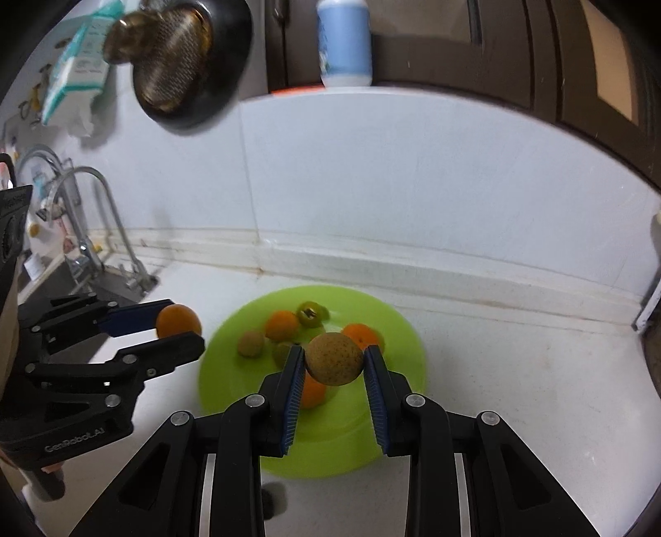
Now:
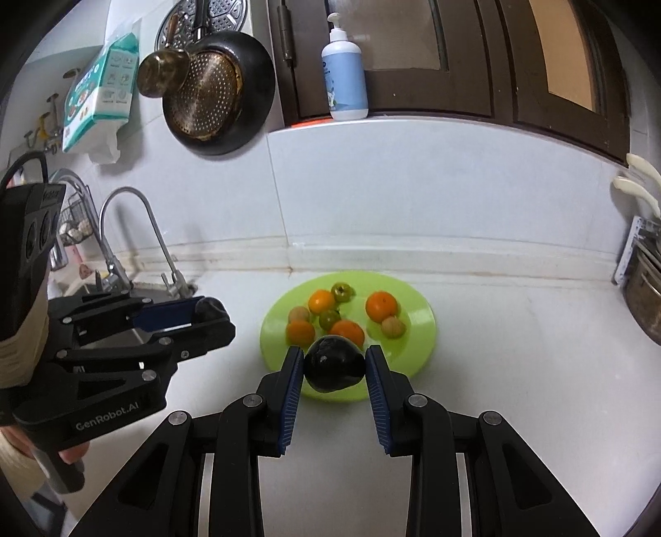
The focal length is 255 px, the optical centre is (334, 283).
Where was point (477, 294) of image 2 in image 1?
[485, 332]
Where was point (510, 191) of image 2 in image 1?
[545, 206]
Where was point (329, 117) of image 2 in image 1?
[320, 84]
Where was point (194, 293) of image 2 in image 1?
[157, 288]
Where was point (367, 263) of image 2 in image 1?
[352, 275]
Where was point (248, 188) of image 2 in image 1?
[216, 170]
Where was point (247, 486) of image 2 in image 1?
on the gripper
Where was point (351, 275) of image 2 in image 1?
[328, 292]
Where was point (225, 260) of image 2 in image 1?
[192, 251]
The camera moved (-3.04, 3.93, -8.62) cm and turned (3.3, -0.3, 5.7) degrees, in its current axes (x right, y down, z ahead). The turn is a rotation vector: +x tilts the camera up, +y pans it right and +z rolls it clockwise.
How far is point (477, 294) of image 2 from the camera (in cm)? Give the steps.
Match in image 1: (485, 332)
Lens distortion: too large to triangulate
Depth: about 35.0 cm
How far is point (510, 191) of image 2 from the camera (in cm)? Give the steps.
Match in image 1: (545, 206)
Lens distortion: too large to triangulate
Depth: about 30.6 cm
